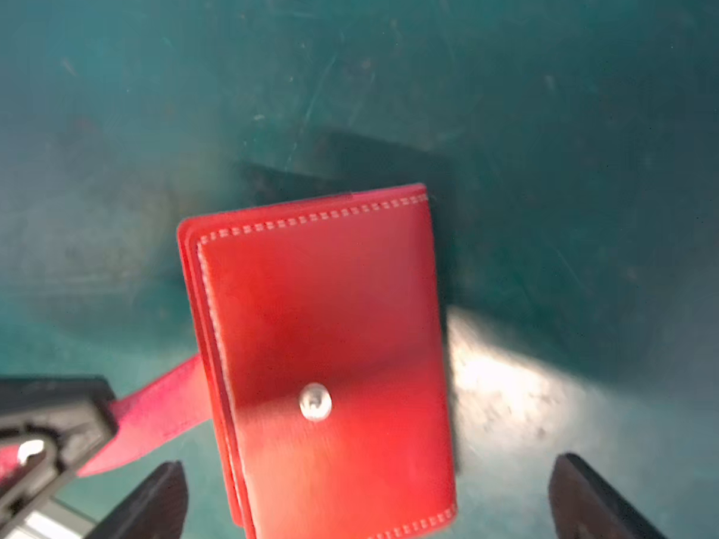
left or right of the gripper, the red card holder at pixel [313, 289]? Left
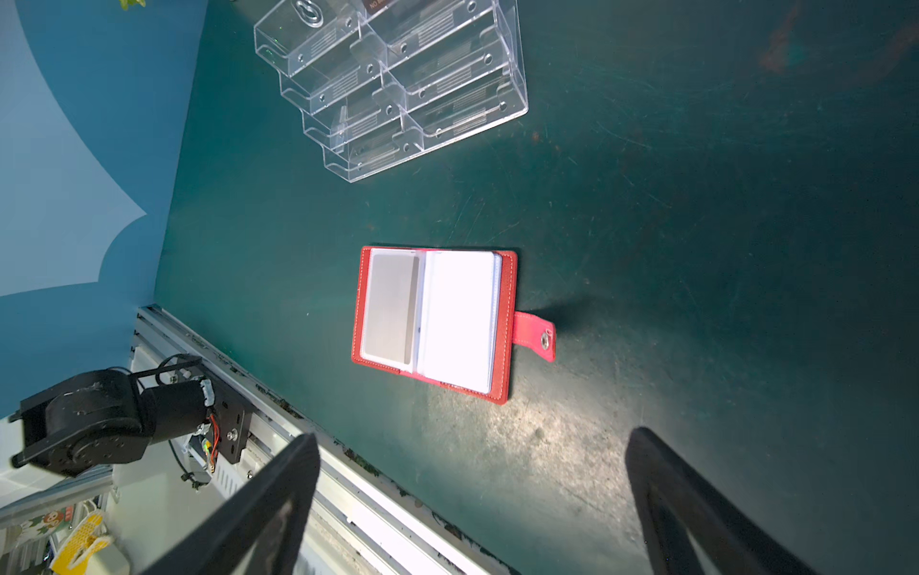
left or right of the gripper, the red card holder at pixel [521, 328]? Right
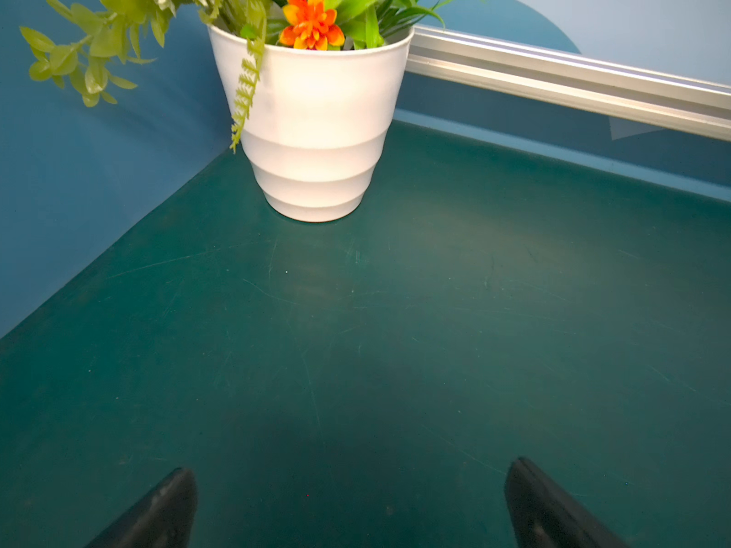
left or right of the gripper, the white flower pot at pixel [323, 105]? Left
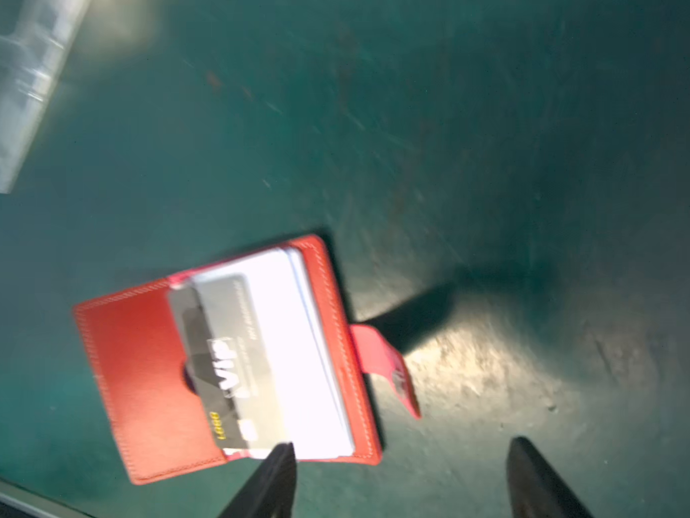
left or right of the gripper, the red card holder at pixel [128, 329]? Left
